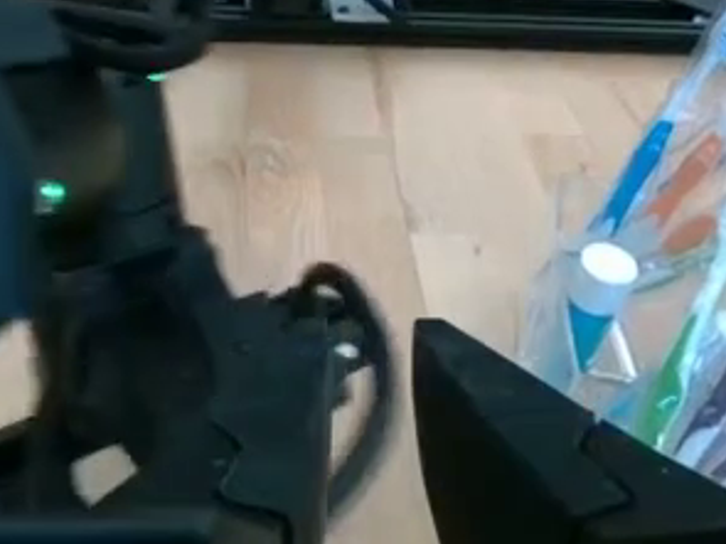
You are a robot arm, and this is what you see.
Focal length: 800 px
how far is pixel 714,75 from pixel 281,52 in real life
Approximately 34.7 centimeters

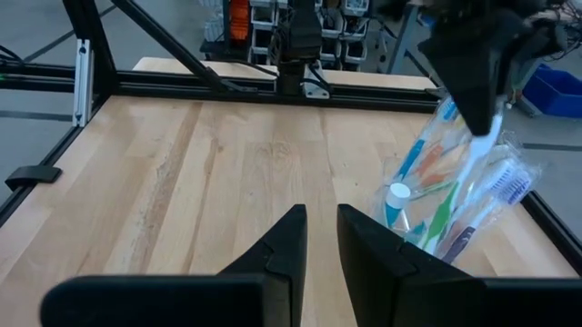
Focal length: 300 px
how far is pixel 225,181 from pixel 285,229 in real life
Approximately 37.1 centimeters

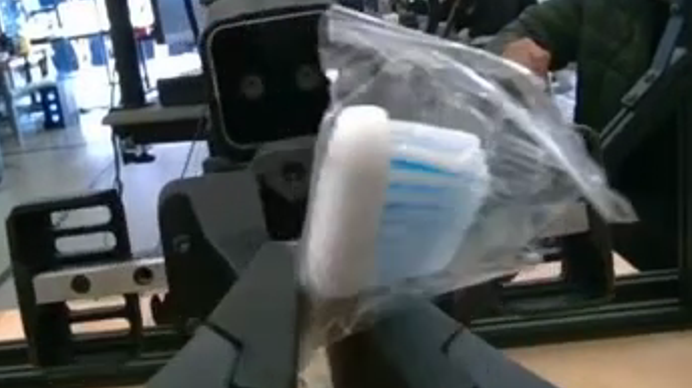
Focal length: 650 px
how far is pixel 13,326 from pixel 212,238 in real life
Approximately 61.5 centimeters

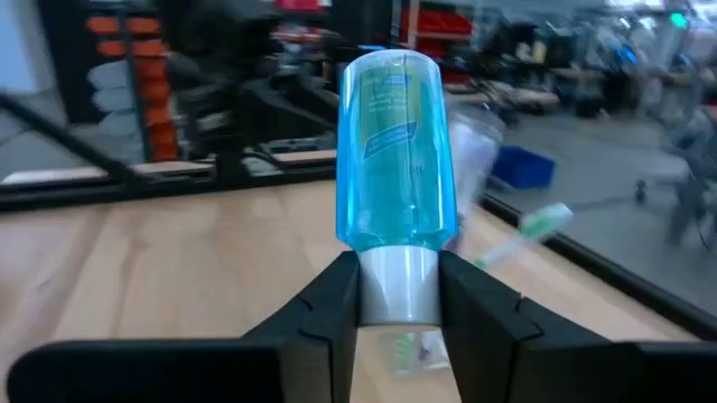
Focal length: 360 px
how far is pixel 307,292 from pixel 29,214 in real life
Approximately 61.3 centimeters

